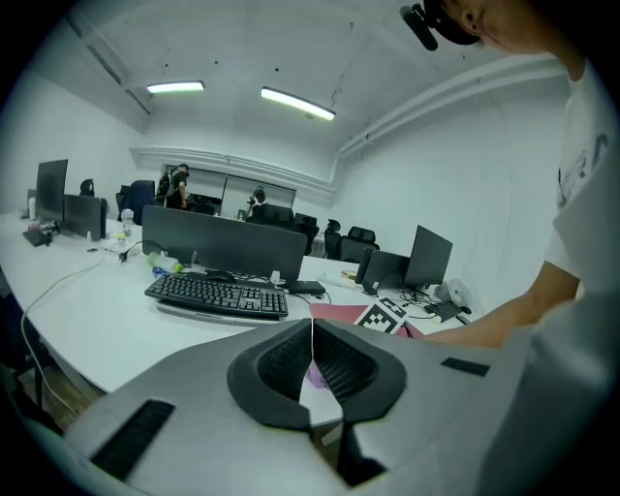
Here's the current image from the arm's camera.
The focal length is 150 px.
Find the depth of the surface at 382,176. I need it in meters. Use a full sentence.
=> The camera is separated from the surface at 382,176 by 2.22 meters.
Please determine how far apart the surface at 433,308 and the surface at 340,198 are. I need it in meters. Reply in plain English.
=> Straight-line distance, the surface at 433,308 to the surface at 340,198: 3.20 meters.
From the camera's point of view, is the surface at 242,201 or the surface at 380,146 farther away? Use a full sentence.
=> In terms of distance to the camera, between the surface at 380,146 and the surface at 242,201 the larger belongs to the surface at 242,201.
